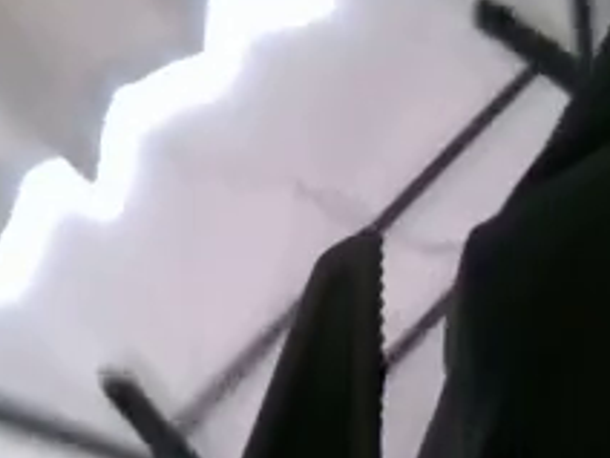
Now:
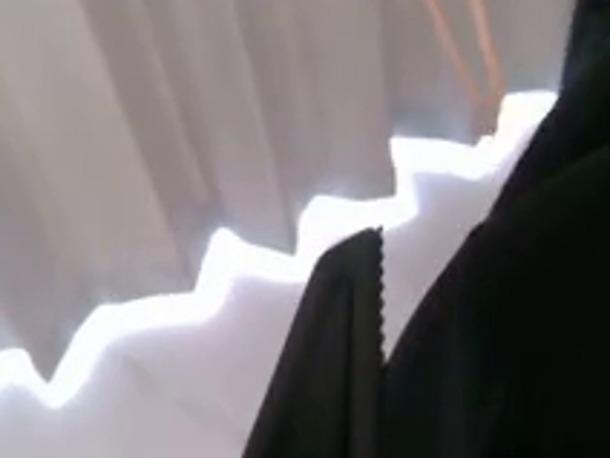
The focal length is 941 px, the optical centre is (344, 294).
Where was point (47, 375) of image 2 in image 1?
[90, 176]
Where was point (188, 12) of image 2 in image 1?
out of view
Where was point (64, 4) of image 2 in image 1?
out of view
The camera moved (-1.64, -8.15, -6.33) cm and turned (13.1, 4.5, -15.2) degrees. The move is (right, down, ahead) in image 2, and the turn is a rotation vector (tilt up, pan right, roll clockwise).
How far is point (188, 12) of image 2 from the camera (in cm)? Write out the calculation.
Same point in image 1: out of view, so can't triangulate
Depth by eye ≈ 125.5 cm
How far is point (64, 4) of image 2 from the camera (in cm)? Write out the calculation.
Same point in image 1: out of view, so can't triangulate
Depth by eye ≈ 114.1 cm
